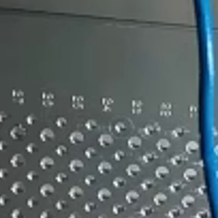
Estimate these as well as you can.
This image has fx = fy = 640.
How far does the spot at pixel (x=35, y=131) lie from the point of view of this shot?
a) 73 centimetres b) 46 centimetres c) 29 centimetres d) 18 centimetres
b
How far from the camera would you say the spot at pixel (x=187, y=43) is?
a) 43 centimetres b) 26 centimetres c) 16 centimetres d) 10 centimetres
a
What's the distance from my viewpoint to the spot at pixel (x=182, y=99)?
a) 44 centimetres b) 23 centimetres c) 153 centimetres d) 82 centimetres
a
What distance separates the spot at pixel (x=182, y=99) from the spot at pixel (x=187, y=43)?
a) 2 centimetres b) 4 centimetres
b
